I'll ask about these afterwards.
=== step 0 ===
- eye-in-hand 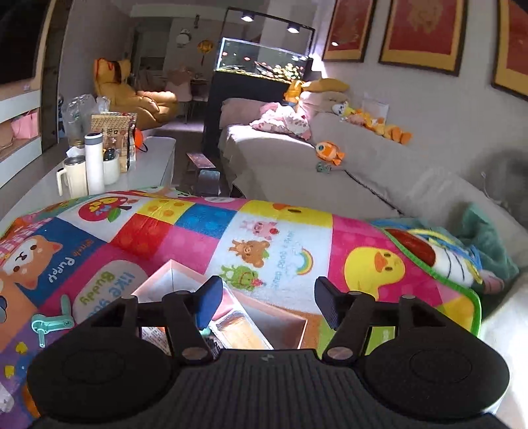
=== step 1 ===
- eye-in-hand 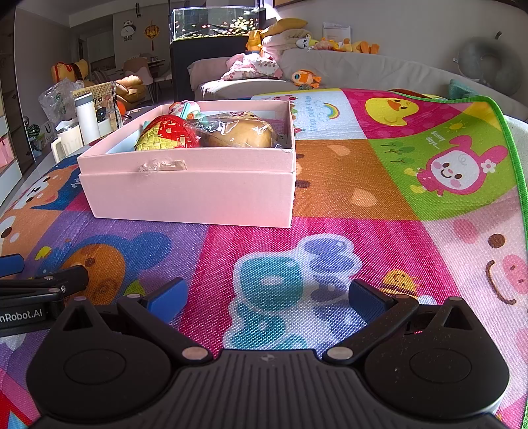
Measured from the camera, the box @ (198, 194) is 18.1 cm away.
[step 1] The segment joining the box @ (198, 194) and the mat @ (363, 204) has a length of 15.3 cm.
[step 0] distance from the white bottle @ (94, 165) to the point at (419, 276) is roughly 90.0 cm
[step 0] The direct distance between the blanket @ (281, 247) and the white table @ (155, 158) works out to 91.9 cm.
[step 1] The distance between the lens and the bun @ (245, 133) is 18.3 cm.
